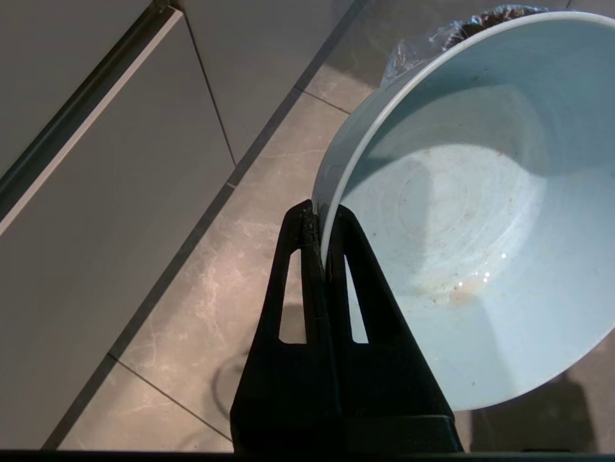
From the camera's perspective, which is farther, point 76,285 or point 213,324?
point 213,324

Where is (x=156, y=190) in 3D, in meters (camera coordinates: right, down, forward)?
(-0.175, -0.047, 0.473)

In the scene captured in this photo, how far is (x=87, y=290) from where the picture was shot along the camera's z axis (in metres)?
0.44

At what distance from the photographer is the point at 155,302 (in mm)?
685

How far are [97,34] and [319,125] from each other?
1.772 ft

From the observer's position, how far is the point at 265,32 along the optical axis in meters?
0.52

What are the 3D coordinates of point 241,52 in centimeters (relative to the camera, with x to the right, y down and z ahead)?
(-8.0, -21.1, 49.2)

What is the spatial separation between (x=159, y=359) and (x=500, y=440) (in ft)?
1.78

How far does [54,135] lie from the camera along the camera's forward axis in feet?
1.01

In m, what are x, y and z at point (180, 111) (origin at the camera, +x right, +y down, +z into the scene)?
(-0.136, -0.126, 0.438)

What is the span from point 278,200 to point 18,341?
46.2 centimetres

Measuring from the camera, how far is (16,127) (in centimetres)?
27.1

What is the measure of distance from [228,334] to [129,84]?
0.44 metres

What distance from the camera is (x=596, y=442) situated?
646 millimetres

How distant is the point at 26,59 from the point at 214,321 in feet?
1.64

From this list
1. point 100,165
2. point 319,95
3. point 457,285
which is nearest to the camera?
point 457,285

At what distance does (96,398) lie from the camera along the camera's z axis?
630 millimetres

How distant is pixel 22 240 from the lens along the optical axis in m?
0.32

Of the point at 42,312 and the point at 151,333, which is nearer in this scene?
the point at 42,312

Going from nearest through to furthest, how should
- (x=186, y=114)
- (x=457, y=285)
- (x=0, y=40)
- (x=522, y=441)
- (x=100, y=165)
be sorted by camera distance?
(x=457, y=285) < (x=0, y=40) < (x=100, y=165) < (x=186, y=114) < (x=522, y=441)

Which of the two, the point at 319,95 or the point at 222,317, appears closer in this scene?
the point at 222,317

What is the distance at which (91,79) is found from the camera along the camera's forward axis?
12.61 inches

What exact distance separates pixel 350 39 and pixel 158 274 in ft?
1.98
